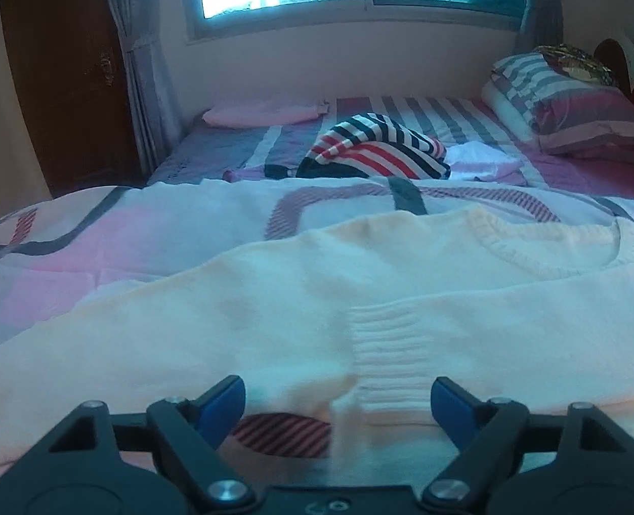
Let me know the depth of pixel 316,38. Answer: 152.7 centimetres
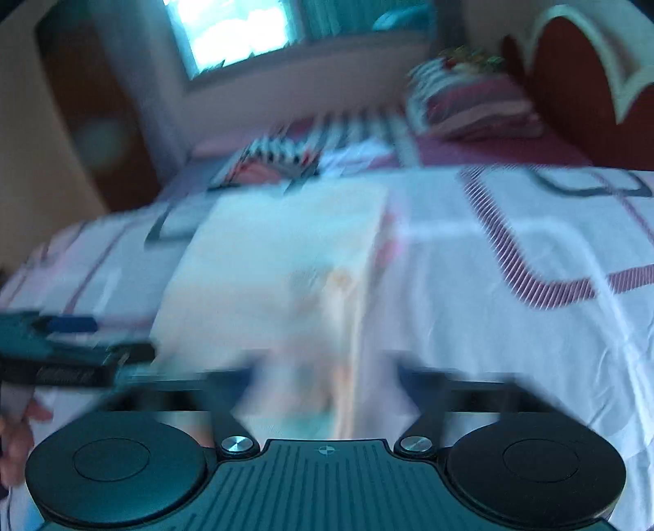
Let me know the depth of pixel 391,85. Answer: 147.7 centimetres
